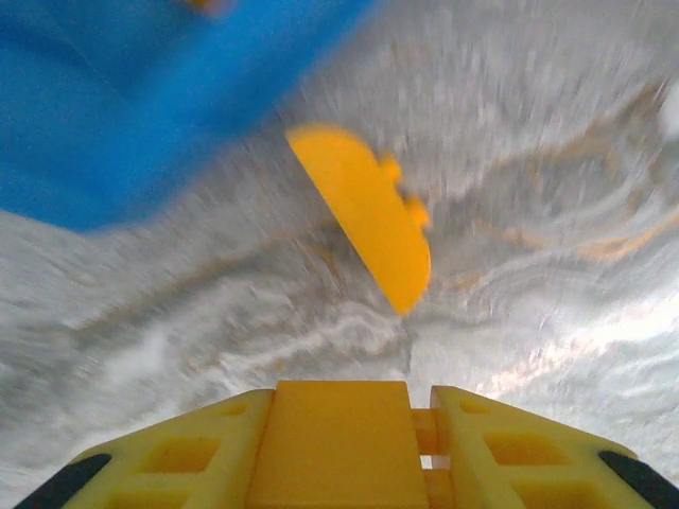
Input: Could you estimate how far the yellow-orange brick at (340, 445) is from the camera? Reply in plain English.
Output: Relative to the camera, the yellow-orange brick at (340, 445) sits at a depth of 0.075 m.
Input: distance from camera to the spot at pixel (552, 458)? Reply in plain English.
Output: The spot at pixel (552, 458) has a depth from the camera of 0.065 m.
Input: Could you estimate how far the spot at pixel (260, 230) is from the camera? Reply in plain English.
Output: The camera depth at the spot at pixel (260, 230) is 0.160 m.
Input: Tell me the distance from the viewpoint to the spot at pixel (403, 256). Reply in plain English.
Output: Along the camera's viewing axis, the spot at pixel (403, 256) is 0.124 m out.
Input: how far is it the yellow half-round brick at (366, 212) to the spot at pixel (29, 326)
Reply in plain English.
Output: Measured point to point, the yellow half-round brick at (366, 212) and the spot at pixel (29, 326) are 0.160 m apart.
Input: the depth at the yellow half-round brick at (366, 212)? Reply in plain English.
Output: The camera sees the yellow half-round brick at (366, 212) at a depth of 0.123 m.
